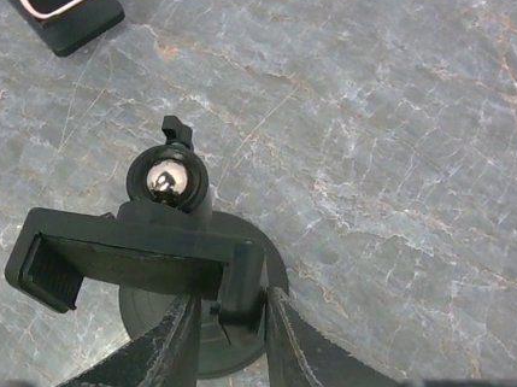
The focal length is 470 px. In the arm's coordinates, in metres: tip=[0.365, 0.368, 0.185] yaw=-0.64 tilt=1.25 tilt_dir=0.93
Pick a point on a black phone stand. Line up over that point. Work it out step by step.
Black phone stand: at (81, 23)
Going straight down, the gripper lands at: (232, 300)
Gap right in the picture ≈ -0.127 m
Gap up in the picture ≈ 0.272 m
Picture right, in the arm's axes = (cos(yaw), sin(yaw)) = (cos(-0.64), sin(-0.64)) = (0.802, -0.597)
Picture up, in the arm's axes = (-sin(yaw), cos(yaw)) = (0.597, 0.802)
Move = gap right × picture right + gap up × picture up = -0.127 × (0.802, -0.597) + 0.272 × (0.597, 0.802) = (0.061, 0.294) m
Target = tip + move = (0.365, 0.368) + (0.061, 0.294) = (0.426, 0.662) m
Distance to move = √(0.061² + 0.294²) = 0.300 m
Lined up before moving (within 0.02 m)? 0.300 ≥ 0.02, so no
